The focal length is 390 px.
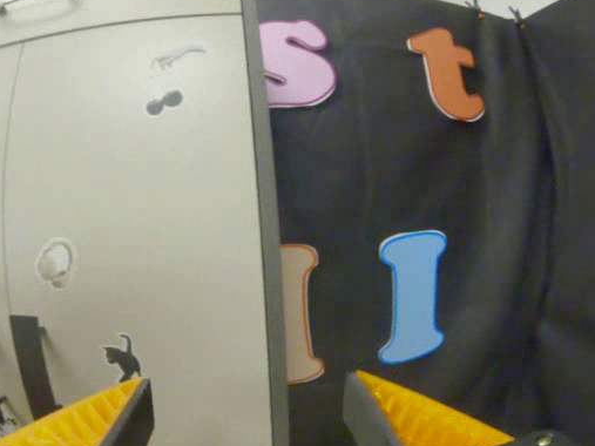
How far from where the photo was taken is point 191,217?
0.333 metres

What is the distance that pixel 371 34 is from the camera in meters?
0.766

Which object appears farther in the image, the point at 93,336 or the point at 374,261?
the point at 374,261

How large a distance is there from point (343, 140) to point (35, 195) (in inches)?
22.63

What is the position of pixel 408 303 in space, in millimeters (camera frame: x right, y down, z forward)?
(236, 187, 744)

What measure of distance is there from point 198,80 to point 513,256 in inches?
30.58

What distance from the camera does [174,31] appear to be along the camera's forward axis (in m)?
0.338

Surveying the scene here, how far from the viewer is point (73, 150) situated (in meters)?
0.313

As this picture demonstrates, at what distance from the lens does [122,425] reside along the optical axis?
98 millimetres

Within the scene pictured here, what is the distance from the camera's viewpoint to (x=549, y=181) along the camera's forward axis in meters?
0.808

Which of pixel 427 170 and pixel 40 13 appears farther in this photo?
pixel 427 170

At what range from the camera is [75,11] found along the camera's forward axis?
31.5 centimetres

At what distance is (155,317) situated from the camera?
322mm

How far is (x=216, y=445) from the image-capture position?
0.326 metres

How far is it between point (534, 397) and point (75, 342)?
107.1 centimetres

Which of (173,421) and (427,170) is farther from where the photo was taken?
(427,170)

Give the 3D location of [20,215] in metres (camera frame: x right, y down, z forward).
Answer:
(-0.272, -0.009, 0.298)

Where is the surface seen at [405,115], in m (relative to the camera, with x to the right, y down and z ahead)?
(0.236, -0.257, 0.753)

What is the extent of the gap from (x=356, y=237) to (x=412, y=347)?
0.997 feet

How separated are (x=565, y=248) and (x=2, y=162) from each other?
42.93 inches

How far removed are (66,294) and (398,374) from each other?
0.694m
